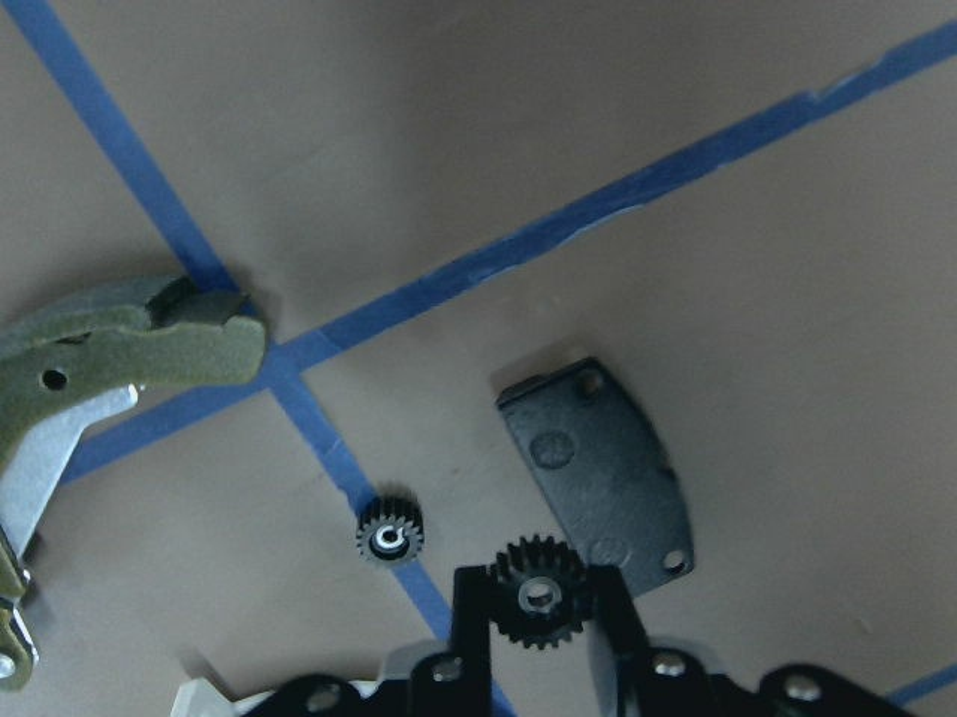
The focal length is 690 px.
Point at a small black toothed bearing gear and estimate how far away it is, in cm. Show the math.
Location: (391, 534)
Endpoints: (390, 498), (390, 566)
Apparent size = 566 - 498 = 68 px
Actual size ≈ 2.2 cm
Depth = focal length × actual size / apparent size = 690 × 2.2 / 68 = 22.3 cm
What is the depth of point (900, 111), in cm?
20.0
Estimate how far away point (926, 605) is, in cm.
26.7
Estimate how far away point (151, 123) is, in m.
0.181
